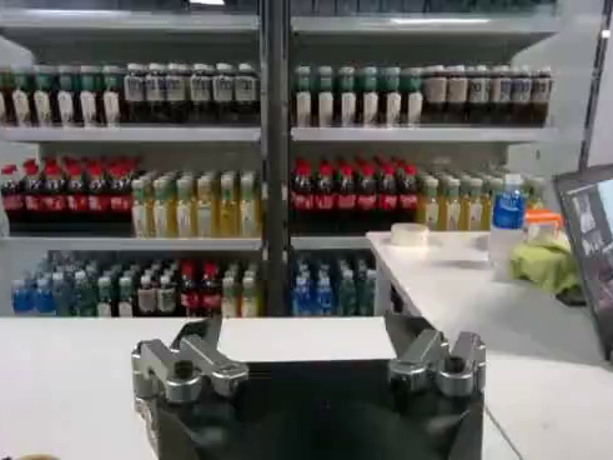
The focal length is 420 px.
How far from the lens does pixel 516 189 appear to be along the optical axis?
88.7 cm

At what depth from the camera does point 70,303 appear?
4.586 ft

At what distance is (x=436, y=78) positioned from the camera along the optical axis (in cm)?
135.7

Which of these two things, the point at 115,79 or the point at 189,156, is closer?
the point at 115,79

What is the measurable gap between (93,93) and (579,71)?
5.058ft

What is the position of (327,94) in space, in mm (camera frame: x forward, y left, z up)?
(1350, -68, 438)

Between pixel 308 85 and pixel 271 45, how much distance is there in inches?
8.17

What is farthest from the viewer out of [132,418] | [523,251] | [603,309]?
[523,251]

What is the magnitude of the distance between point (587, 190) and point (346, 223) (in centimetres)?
84.2

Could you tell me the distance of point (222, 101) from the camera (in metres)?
1.348

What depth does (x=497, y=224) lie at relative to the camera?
35.23 inches

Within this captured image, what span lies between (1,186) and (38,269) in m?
0.347

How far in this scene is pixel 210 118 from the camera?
1368 millimetres

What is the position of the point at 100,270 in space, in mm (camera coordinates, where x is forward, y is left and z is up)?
(1491, 757, -149)

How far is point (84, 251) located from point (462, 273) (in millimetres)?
1388

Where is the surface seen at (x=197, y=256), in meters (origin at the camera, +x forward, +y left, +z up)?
(1.540, 0.408, -0.101)

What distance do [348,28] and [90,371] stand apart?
1.233m

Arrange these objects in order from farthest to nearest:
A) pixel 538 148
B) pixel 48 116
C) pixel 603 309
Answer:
pixel 538 148 > pixel 48 116 > pixel 603 309

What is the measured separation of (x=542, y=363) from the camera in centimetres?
54.2

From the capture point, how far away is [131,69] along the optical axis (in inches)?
52.41

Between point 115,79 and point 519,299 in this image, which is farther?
point 115,79

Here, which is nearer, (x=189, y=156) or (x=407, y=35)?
(x=407, y=35)

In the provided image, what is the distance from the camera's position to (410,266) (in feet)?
3.040
